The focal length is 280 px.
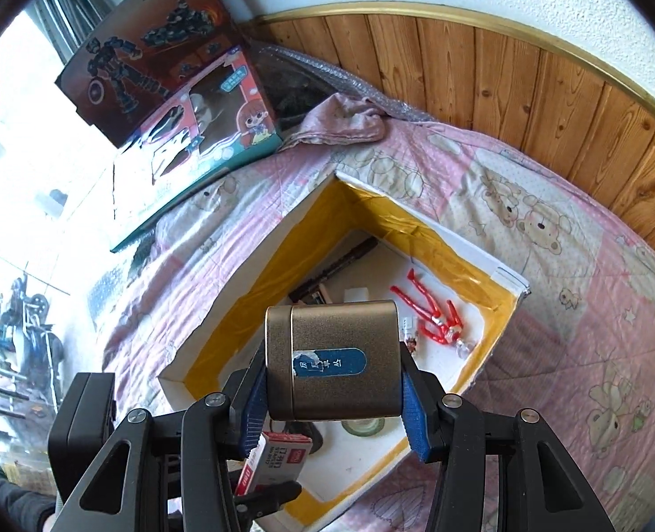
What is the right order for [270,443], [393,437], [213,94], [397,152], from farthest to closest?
1. [213,94]
2. [397,152]
3. [393,437]
4. [270,443]

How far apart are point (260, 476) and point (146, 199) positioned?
576 millimetres

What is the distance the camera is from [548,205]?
0.308 metres

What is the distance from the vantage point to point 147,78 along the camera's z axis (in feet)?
1.441

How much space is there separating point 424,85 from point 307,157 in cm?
24.8

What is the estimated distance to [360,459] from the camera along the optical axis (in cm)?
25.8

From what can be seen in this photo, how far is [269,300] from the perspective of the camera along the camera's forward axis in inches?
12.76

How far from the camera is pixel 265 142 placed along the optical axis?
0.432m

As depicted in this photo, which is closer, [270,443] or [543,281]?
[270,443]

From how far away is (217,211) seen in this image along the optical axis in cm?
46.6

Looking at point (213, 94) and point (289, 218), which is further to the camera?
point (213, 94)

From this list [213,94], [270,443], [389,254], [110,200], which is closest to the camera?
[270,443]

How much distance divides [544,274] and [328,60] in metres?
0.547

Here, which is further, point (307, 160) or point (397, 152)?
point (307, 160)

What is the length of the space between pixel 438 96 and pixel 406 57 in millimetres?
86

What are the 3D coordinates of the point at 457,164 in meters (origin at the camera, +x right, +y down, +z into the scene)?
(0.203, -0.161, 0.378)

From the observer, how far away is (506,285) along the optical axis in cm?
19.7

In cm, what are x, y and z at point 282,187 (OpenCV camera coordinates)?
(-7.9, -13.7, 46.5)

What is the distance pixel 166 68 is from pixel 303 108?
362mm

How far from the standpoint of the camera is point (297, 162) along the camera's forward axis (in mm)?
469

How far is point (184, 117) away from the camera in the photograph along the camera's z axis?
19.04 inches

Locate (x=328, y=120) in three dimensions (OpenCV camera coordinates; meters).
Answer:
(0.001, -0.257, 0.436)

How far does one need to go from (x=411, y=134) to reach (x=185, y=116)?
473 millimetres
